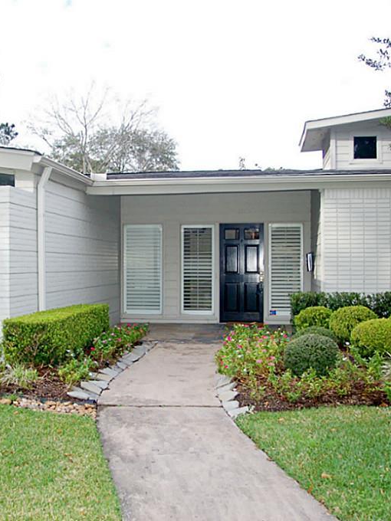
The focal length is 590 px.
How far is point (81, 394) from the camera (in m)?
5.75
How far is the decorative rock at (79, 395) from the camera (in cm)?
578.0
